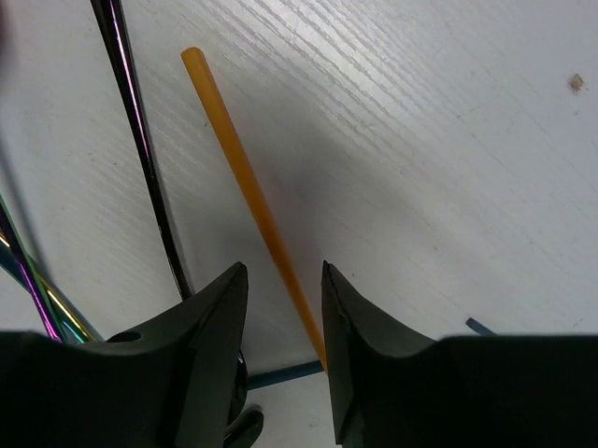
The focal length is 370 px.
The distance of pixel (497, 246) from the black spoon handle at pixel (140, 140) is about 6.1 in.
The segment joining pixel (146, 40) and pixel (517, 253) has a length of 6.9 in.
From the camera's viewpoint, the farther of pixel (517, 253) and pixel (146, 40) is pixel (517, 253).
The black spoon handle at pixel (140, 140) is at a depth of 5.5 in.
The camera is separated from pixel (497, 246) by 6.3 in.
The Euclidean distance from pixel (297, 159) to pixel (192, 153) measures 1.6 in.
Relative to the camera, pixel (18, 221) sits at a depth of 6.0 in.
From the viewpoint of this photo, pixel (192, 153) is 5.6 in away.
